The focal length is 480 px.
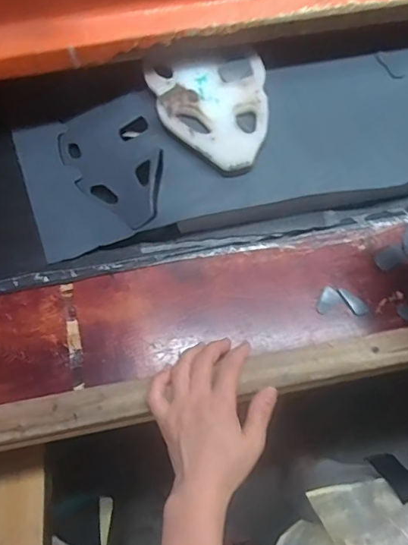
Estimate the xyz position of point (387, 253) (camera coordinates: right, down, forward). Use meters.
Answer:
(0.196, -0.020, 0.512)

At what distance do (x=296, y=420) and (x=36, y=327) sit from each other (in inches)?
37.62

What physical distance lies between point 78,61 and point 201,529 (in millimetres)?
426

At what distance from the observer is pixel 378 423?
4.183 feet

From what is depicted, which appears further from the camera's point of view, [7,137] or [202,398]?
[7,137]

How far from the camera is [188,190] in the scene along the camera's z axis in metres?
0.486

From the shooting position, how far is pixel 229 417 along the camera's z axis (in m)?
0.408

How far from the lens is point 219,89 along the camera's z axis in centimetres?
49.4

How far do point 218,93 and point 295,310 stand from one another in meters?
0.234

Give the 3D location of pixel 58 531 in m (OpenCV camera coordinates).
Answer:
(-0.292, 0.520, 0.949)

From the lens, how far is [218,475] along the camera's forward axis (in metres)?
0.392

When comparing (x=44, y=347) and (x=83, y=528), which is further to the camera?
(x=83, y=528)

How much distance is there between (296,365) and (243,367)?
0.050m

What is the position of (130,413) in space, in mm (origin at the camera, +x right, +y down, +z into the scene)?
(-68, 130, 441)

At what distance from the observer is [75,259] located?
0.505 m

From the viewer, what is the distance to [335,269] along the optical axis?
510 millimetres

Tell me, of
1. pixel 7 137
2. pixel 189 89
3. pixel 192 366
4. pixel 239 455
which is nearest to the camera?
pixel 239 455

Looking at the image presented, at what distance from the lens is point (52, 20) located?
1.413 feet

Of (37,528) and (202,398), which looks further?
(37,528)

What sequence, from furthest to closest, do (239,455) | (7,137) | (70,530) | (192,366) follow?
(70,530) → (7,137) → (192,366) → (239,455)

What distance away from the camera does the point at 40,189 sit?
1.735ft

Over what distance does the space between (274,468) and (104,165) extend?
3.305ft

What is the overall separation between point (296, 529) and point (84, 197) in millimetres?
427
